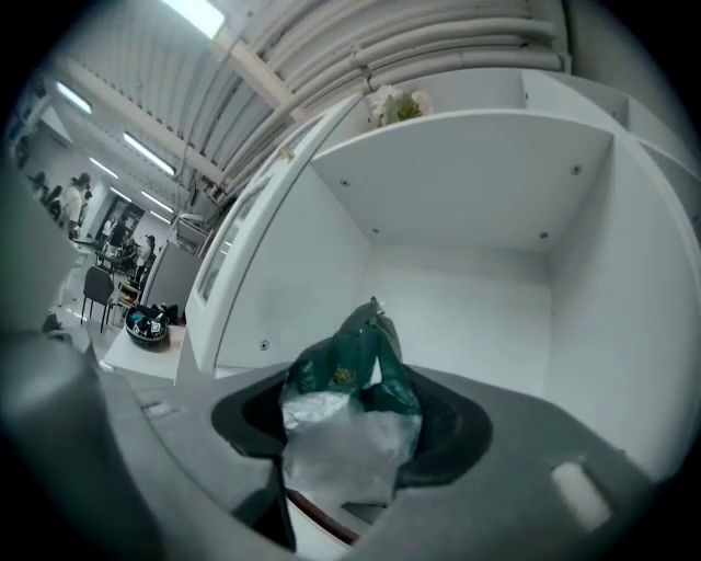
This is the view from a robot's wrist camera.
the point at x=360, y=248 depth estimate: 392 millimeters
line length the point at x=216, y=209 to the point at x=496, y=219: 4553 millimeters
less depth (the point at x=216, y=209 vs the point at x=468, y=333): The point at x=468, y=333
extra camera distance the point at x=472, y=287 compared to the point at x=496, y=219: 57 millimeters
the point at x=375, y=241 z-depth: 409 millimeters
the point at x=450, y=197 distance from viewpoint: 227 millimeters
